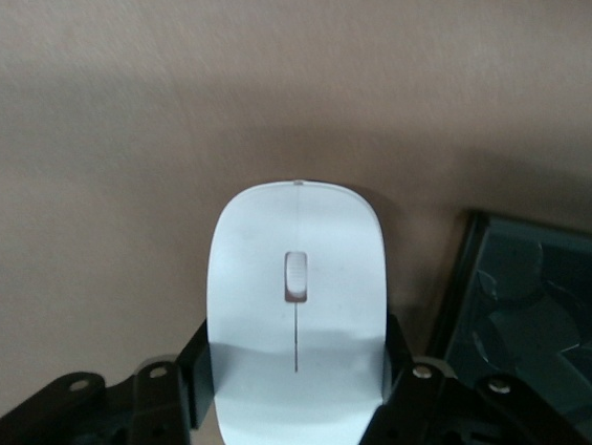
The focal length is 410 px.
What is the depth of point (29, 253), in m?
0.144
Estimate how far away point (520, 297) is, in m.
0.141
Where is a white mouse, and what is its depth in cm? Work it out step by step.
Location: (297, 276)
Edges: (207, 312), (386, 312)
Apparent size = 386 − 207 = 179 px
Actual size ≈ 5.6 cm
Distance from the camera = focal length × actual size ÷ apparent size = 410 × 5.6 ÷ 179 = 12.8 cm
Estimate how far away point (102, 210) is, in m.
0.141
